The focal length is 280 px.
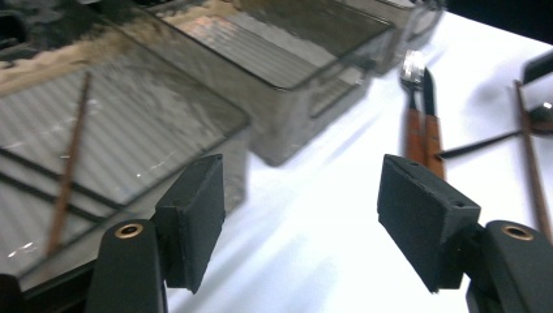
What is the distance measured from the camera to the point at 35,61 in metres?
0.274

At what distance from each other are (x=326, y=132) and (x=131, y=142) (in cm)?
17.1

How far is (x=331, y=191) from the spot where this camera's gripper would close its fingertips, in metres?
0.115

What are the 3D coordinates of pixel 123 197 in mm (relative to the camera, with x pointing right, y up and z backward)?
(-110, -29, -203)

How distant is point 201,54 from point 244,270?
15.4 cm

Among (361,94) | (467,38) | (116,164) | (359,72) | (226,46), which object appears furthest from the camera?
(467,38)

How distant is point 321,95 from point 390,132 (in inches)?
3.82

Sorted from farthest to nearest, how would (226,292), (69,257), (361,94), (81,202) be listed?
(361,94)
(81,202)
(226,292)
(69,257)

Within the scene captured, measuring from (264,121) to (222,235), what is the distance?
0.274ft

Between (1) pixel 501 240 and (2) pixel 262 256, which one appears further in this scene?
(2) pixel 262 256

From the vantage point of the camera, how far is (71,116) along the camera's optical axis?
250mm

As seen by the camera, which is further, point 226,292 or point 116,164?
point 116,164

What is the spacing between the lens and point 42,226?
18.5 cm

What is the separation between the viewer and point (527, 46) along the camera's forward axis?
414mm

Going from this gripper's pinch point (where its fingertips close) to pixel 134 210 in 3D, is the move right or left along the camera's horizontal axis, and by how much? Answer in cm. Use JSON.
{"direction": "left", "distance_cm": 6.6}

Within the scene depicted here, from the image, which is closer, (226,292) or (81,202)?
(226,292)

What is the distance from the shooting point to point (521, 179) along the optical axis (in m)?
0.246

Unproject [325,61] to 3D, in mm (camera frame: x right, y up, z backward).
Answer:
(56, 109, -323)

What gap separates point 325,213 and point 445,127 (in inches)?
6.65

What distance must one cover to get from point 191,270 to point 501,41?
1.765ft

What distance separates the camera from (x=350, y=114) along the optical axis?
284 mm

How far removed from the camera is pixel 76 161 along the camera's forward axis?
219mm

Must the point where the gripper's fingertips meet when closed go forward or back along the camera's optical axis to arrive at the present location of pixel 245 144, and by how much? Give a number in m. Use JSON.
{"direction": "forward", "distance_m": 0.050}

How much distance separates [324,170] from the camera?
235 mm

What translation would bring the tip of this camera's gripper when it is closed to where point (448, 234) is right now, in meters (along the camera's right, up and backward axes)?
(0.033, -0.012, 0.044)

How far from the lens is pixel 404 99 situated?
306 mm

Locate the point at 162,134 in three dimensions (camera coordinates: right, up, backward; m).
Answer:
(-0.099, 0.019, -0.244)
